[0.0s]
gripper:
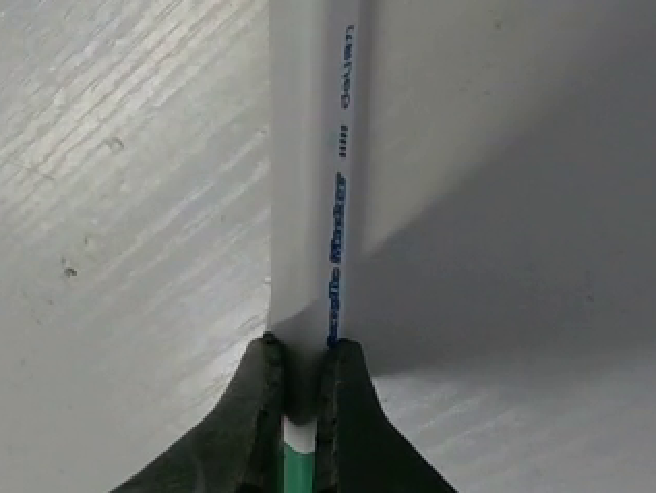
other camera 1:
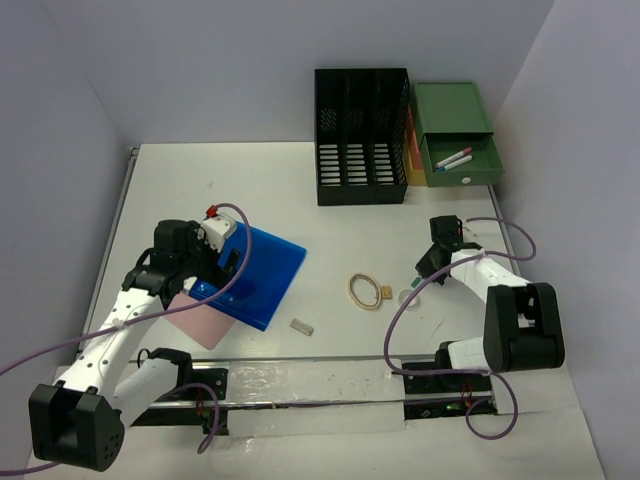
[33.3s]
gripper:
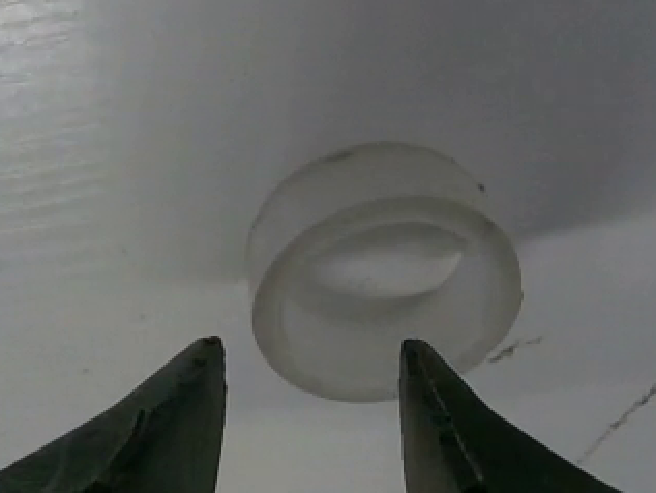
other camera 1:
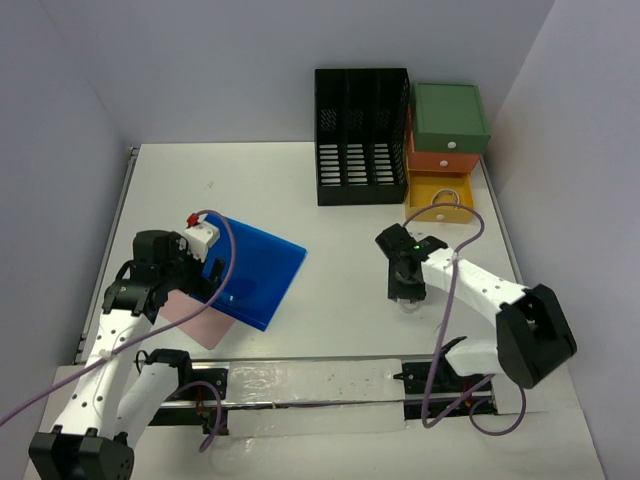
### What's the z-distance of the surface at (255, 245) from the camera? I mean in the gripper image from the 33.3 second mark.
Around 156 mm.

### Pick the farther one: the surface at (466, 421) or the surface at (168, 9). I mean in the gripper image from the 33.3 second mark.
The surface at (168, 9).

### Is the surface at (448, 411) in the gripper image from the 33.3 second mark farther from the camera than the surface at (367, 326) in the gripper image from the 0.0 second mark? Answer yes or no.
No.

